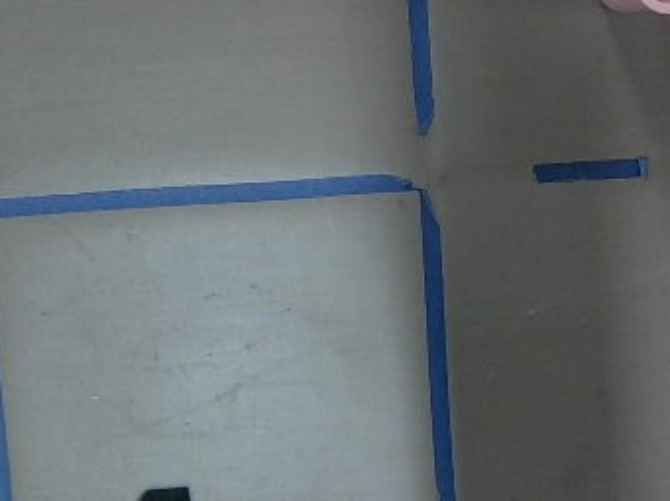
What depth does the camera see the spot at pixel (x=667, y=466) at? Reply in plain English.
It's about 19.5 in away.

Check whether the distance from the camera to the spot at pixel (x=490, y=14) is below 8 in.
no

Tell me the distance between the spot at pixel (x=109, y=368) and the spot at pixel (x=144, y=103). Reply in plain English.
roughly 5.7 in

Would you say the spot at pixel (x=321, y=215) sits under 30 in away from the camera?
yes

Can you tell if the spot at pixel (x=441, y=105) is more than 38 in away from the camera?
no

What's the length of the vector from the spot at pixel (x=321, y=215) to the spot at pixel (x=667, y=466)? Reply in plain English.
Close to 9.2 in.

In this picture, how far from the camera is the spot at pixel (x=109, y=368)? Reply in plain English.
The spot at pixel (x=109, y=368) sits about 19.9 in away.

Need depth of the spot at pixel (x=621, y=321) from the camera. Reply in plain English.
That's 19.1 in.

